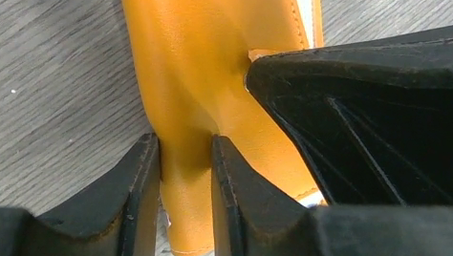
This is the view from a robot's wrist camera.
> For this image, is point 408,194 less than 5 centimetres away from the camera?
no
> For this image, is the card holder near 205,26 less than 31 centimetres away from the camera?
yes
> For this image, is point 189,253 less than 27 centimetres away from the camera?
yes
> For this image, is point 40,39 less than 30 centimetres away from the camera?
yes
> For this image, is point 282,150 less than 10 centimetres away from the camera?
no
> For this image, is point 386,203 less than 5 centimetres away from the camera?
no
